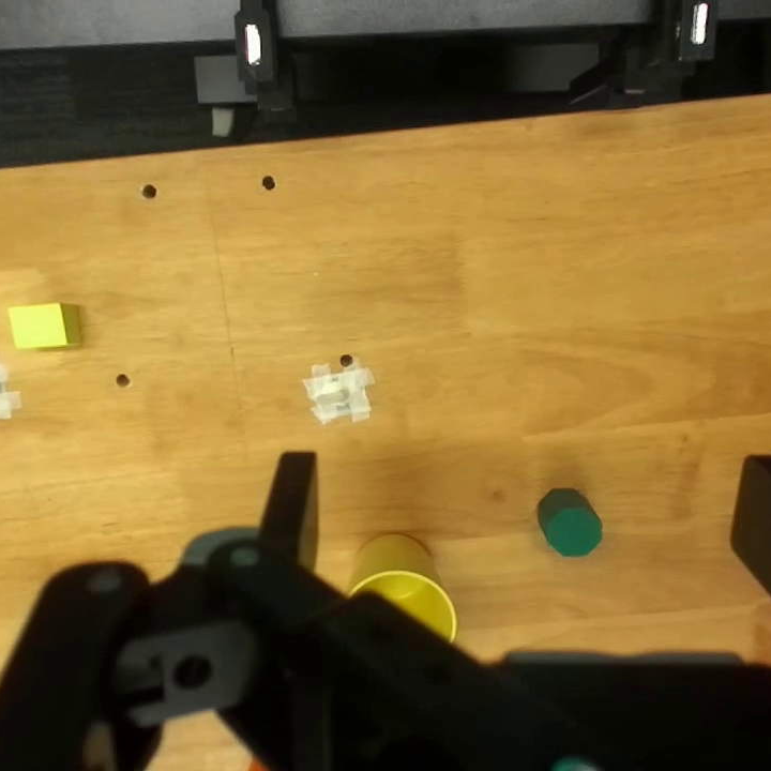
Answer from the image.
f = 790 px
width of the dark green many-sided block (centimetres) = 3.9
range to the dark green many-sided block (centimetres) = 54.7
